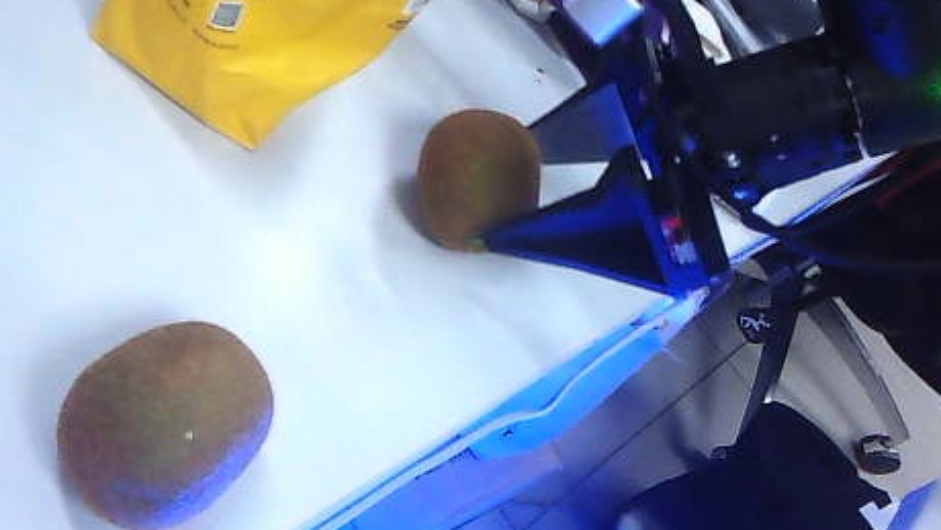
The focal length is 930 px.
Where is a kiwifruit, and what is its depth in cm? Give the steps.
Location: (162, 424)
Edge pixels: (77, 486), (255, 359)
Size in pixels = √((255 - 77)² + (486 - 359)²) = 219 px
Real size ≈ 6.7 cm
Depth = focal length · real size / size in pixels = 930 · 6.7 / 219 = 28.5 cm
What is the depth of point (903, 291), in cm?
128.3
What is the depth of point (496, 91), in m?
0.545
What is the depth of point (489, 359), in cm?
42.1
